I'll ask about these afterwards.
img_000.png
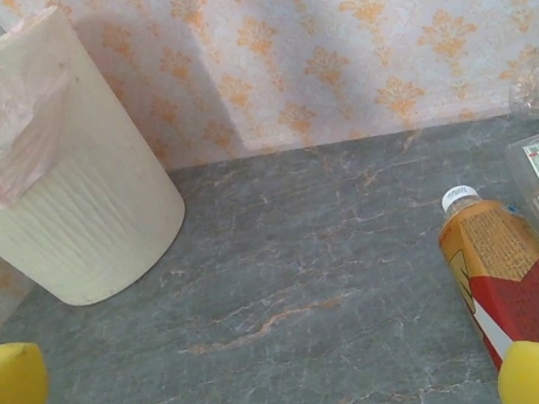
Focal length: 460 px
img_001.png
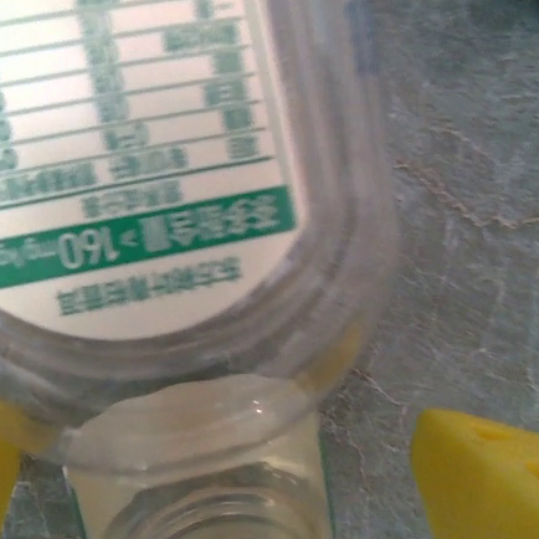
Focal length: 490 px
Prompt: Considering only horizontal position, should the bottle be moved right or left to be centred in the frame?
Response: right

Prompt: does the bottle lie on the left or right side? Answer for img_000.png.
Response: right

